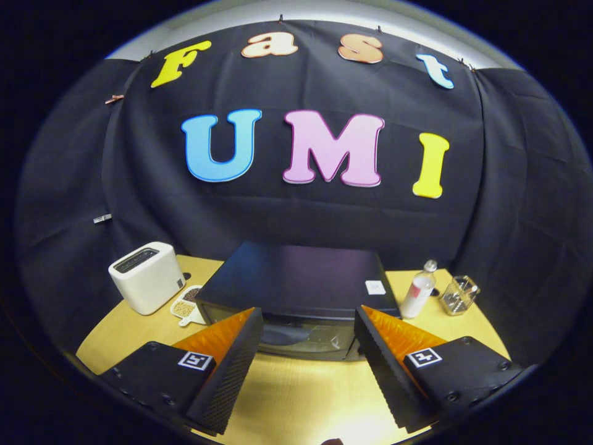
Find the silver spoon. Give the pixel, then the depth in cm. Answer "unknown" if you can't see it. unknown
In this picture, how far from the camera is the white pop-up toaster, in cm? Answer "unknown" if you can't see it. 40.6 centimeters
